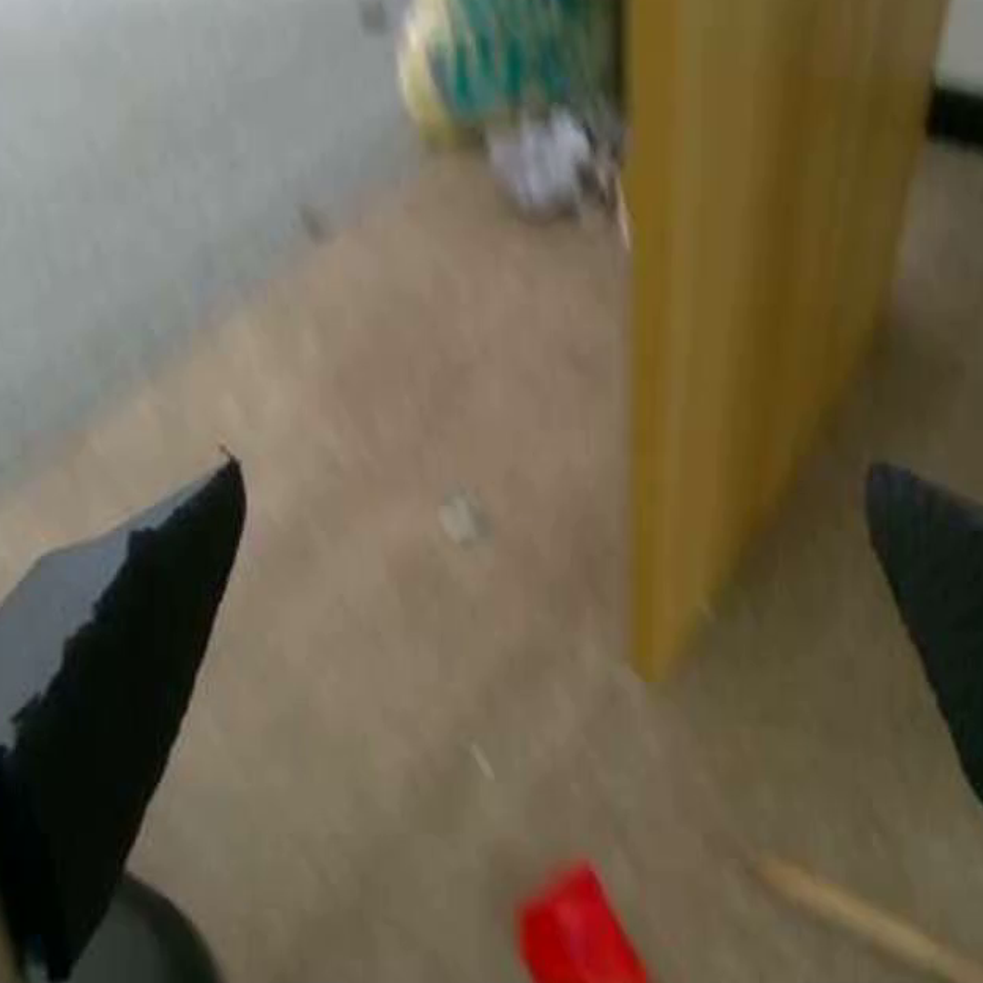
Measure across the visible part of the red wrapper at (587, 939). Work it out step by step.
Physical span ≈ 5.7 cm
Edges: (527, 971), (621, 922)
Apparent span = sqrt((621 - 527)^2 + (971 - 922)^2) = 106 px
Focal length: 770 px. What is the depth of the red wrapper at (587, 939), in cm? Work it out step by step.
Depth = focal length * physical span / apparent span = 770 * 5.7 / 106 = 41.4 cm
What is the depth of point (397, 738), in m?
0.54
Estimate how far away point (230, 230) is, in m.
1.04
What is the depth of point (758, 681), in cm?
53.2
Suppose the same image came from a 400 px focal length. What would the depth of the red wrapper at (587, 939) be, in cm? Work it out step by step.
Depth = focal length * physical span / apparent span = 400 * 5.7 / 106 = 21.5 cm
